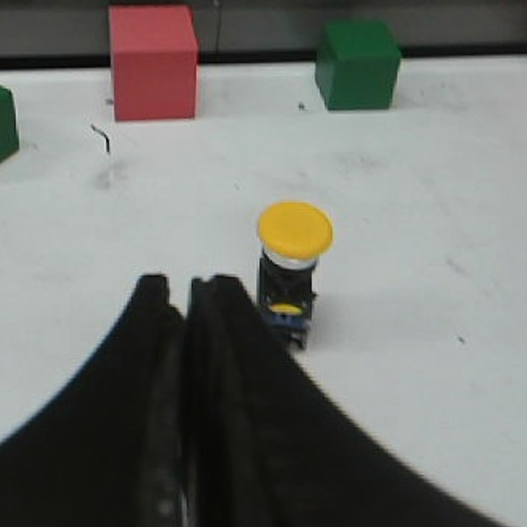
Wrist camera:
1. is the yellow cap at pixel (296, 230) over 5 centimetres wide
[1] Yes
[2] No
[2]
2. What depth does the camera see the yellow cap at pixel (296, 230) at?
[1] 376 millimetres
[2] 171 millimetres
[1]
